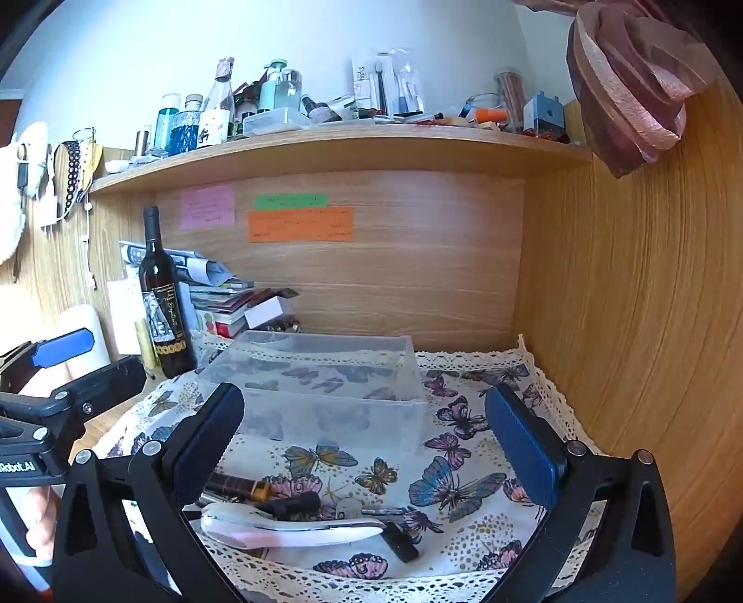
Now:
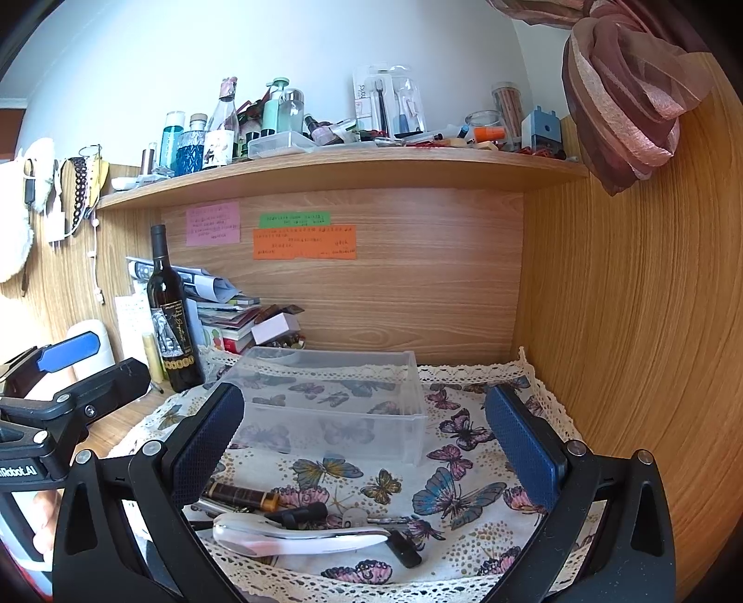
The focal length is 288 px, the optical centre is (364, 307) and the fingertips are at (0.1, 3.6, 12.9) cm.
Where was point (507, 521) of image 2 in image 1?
[507, 514]
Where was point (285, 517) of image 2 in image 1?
[277, 508]
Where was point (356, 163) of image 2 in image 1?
[354, 140]
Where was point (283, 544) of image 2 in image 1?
[274, 536]
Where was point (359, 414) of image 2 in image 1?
[354, 400]
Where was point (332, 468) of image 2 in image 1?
[325, 456]
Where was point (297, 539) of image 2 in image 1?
[289, 531]
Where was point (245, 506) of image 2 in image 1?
[235, 495]
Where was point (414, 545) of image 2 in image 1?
[411, 538]
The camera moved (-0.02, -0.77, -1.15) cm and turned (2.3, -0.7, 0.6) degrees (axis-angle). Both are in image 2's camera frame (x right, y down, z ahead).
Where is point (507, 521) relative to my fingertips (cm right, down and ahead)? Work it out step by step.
Same point in image 1: (507, 514)
Lens distortion: too large to triangulate
Estimated depth ≈ 18.4 cm
Right of the camera ≈ 13.2 cm
Down from the camera ≈ 19.7 cm
From the fingertips = (right, down, depth) − fingertips = (13.2, 19.7, 18.4) − (0.1, 3.6, 12.9) = (13.1, 16.1, 5.5) cm
Between the fingers? no
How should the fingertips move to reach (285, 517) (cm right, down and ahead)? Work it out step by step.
Same point in image 1: (277, 508)
Lens distortion: too large to triangulate
Estimated depth ≈ 19.7 cm
Right of the camera ≈ -7.0 cm
Down from the camera ≈ 18.6 cm
From the fingertips = (right, down, depth) − fingertips = (-7.0, 18.6, 19.7) − (0.1, 3.6, 12.9) = (-7.1, 15.0, 6.8) cm
Between the fingers? no
